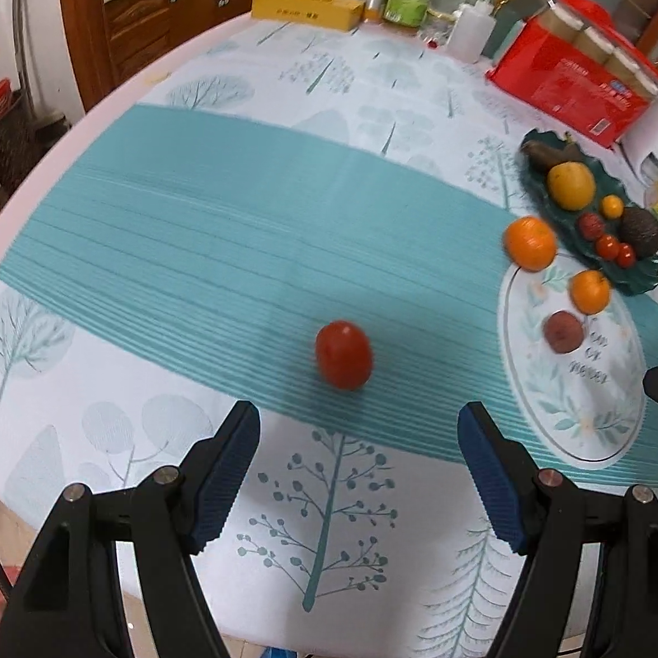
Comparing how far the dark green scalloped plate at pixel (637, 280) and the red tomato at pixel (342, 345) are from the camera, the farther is the dark green scalloped plate.
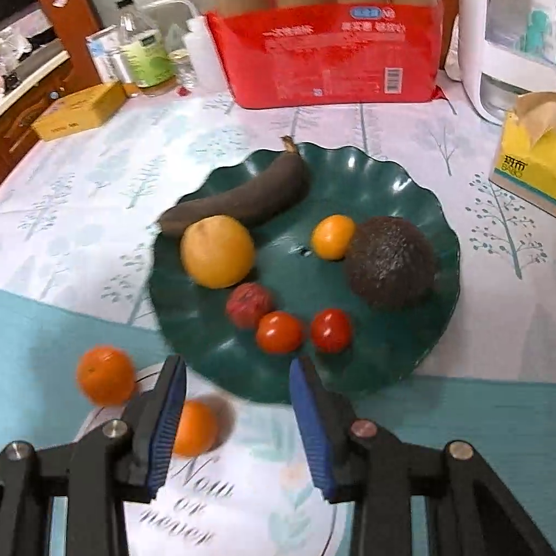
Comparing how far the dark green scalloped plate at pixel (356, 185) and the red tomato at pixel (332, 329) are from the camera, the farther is the dark green scalloped plate.
